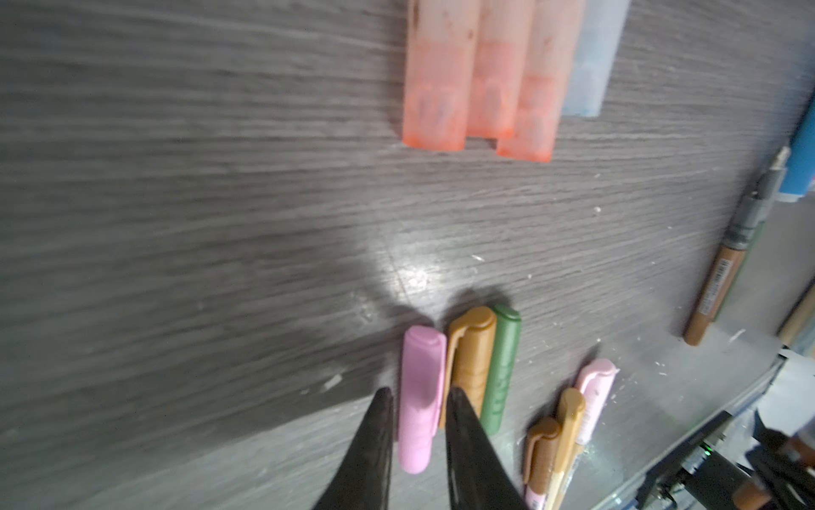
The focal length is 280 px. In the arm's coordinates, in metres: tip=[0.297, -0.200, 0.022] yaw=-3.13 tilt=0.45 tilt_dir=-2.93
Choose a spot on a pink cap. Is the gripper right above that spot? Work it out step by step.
Pink cap: pixel (421, 366)
Where the gripper would land: (412, 403)
Offset right in the picture ≈ 0.003 m
Offset up in the picture ≈ 0.013 m
Picture right, in the arm's axes = (cos(yaw), sin(yaw)) = (cos(-3.13), sin(-3.13)) = (-1.000, -0.012)
Picture up, in the arm's axes = (-sin(yaw), cos(yaw)) = (0.012, -1.000)
Move = offset right × picture right + offset up × picture up = 0.003 × (-1.000, -0.012) + 0.013 × (0.012, -1.000) = (-0.003, -0.013) m
Goal = tip + move = (0.297, -0.200) + (-0.003, -0.013) = (0.294, -0.213) m
Length of the move = √((-0.003)² + (-0.013)²) = 0.013 m
Lined up (within 0.02 m)? 0.013 < 0.02, so yes
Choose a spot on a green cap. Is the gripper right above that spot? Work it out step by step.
Green cap: pixel (501, 366)
Where the gripper would land: (412, 403)
Offset right in the picture ≈ 0.037 m
Offset up in the picture ≈ 0.001 m
Picture right, in the arm's axes = (cos(yaw), sin(yaw)) = (cos(-3.13), sin(-3.13)) = (-1.000, -0.012)
Picture up, in the arm's axes = (-sin(yaw), cos(yaw)) = (0.012, -1.000)
Move = offset right × picture right + offset up × picture up = 0.037 × (-1.000, -0.012) + 0.001 × (0.012, -1.000) = (-0.037, -0.001) m
Goal = tip + move = (0.297, -0.200) + (-0.037, -0.001) = (0.260, -0.201) m
Length of the move = √((-0.037)² + (-0.001)²) = 0.037 m
Lined up (within 0.02 m)? 0.037 ≥ 0.02, so no
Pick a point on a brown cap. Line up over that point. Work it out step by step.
Brown cap: pixel (470, 349)
Where the gripper would land: (412, 403)
Offset right in the picture ≈ 0.023 m
Offset up in the picture ≈ 0.012 m
Picture right, in the arm's axes = (cos(yaw), sin(yaw)) = (cos(-3.13), sin(-3.13)) = (-1.000, -0.012)
Picture up, in the arm's axes = (-sin(yaw), cos(yaw)) = (0.012, -1.000)
Move = offset right × picture right + offset up × picture up = 0.023 × (-1.000, -0.012) + 0.012 × (0.012, -1.000) = (-0.023, -0.012) m
Goal = tip + move = (0.297, -0.200) + (-0.023, -0.012) = (0.274, -0.212) m
Length of the move = √((-0.023)² + (-0.012)²) = 0.026 m
Lined up before moving (within 0.02 m)? 0.026 ≥ 0.02, so no
